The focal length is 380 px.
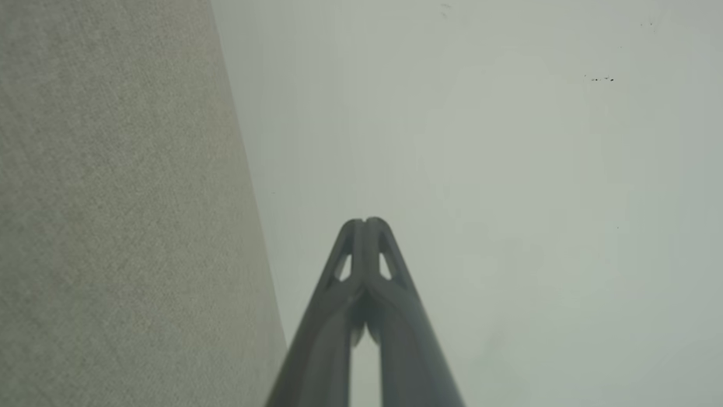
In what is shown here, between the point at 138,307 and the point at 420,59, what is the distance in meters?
0.450

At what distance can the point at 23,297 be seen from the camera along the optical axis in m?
0.152

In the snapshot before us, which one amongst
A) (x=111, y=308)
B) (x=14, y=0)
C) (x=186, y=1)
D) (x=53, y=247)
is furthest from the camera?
(x=186, y=1)

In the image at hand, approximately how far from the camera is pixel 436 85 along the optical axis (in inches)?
21.16

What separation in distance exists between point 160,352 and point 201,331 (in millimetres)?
49

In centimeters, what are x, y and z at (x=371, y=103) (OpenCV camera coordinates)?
(1.5, -14.6, 55.4)

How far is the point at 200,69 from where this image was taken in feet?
0.939

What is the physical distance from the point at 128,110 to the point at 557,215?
24.84 inches

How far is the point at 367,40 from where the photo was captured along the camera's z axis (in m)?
0.515

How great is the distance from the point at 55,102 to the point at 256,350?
0.318 m

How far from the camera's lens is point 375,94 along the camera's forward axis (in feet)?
1.798

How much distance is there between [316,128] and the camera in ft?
1.902

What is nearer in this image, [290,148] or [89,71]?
[89,71]

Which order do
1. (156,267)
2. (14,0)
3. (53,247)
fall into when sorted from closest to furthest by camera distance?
(14,0) → (53,247) → (156,267)

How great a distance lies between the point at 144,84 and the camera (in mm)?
221

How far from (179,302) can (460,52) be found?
0.459 metres

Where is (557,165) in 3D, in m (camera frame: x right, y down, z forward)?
(0.310, -0.061, 0.587)

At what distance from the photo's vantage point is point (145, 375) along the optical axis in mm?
225

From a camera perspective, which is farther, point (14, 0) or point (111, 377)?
point (111, 377)

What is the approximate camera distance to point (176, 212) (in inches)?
10.01

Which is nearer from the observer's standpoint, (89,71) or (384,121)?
(89,71)

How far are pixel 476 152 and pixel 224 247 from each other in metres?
0.410

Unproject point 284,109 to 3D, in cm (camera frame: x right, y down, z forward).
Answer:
(-11.3, -14.0, 56.9)
